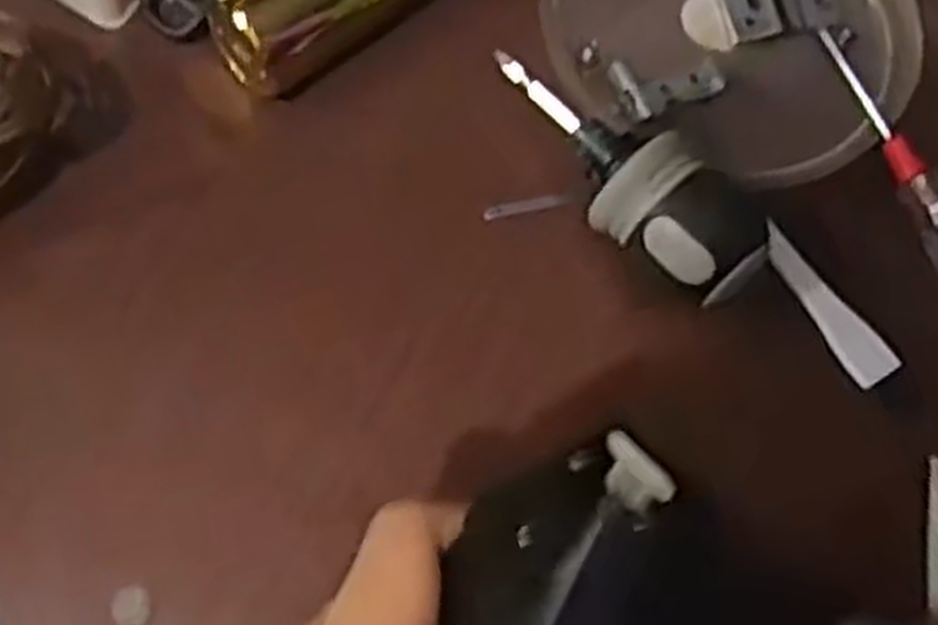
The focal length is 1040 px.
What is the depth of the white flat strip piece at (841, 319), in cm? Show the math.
Endpoints: (767, 224), (893, 376)
Actual size ≈ 6.4 cm
Size in the image = sqrt((893 - 767)^2 + (376 - 224)^2) = 197 px
Distance = focal length * actual size / size in the image = 1040 * 6.4 / 197 = 33.8 cm
